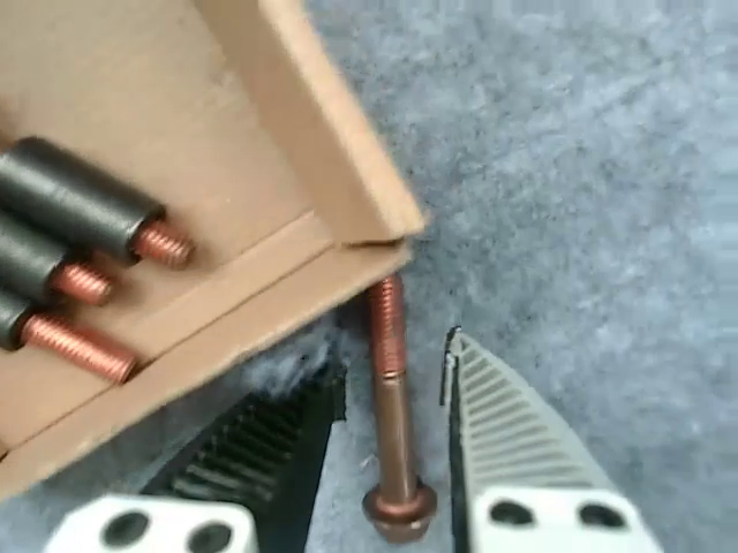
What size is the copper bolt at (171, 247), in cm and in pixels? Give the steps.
Physical size ≈ 1.3 cm
Opposite edges: (139, 232), (190, 257)
Size in pixels = √((190 − 139)² + (257 − 232)²) = 57 px
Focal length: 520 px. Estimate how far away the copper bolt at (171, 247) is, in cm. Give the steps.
Distance from the camera = focal length × physical size ÷ size in pixels = 520 × 1.3 ÷ 57 = 11.9 cm
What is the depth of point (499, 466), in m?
0.08
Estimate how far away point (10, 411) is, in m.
0.15
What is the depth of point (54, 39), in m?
0.12
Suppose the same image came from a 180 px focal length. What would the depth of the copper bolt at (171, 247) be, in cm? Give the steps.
Distance from the camera = focal length × physical size ÷ size in pixels = 180 × 1.3 ÷ 57 = 4.1 cm
